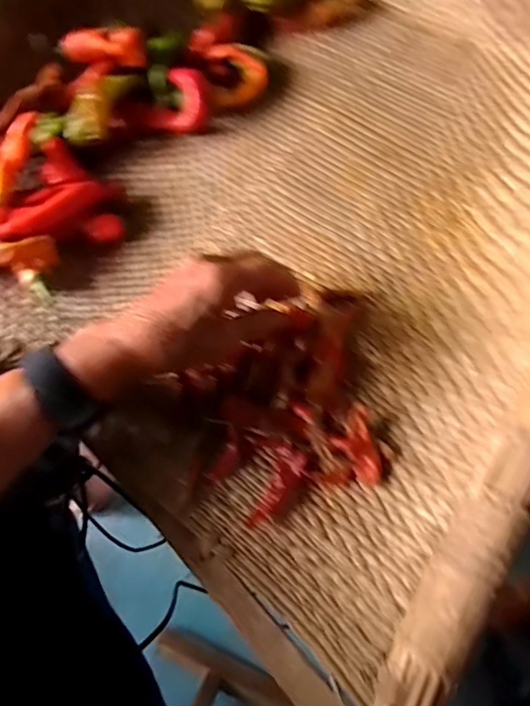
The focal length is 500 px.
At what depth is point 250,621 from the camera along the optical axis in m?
0.327

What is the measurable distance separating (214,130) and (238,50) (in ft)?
0.302

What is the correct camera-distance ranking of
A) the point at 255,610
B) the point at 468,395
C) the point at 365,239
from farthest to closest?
the point at 365,239 > the point at 468,395 > the point at 255,610

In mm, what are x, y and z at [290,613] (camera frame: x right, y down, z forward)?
(17, 168, 321)

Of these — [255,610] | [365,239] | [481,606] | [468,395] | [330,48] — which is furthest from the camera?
[330,48]

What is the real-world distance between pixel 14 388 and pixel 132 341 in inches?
2.94

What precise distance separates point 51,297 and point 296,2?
1.315ft

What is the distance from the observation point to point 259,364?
390mm

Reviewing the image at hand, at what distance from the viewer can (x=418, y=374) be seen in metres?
0.390

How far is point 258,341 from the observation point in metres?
0.406

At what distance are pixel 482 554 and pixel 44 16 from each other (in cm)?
58.2

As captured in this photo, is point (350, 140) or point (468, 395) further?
point (350, 140)

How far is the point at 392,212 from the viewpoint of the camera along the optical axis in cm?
45.6

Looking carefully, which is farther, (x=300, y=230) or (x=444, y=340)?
(x=300, y=230)

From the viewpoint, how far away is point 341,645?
31.3 cm

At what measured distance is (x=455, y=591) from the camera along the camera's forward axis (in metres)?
0.290

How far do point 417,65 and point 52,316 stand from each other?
45.1 centimetres

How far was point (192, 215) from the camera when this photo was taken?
0.465m

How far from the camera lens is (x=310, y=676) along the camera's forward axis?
306 millimetres

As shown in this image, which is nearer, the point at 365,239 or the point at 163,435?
the point at 163,435

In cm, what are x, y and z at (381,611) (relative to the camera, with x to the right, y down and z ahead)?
(7.4, 16.4, 31.6)

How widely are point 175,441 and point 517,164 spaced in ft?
1.305

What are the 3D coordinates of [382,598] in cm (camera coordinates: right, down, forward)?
(7.5, 15.8, 31.9)
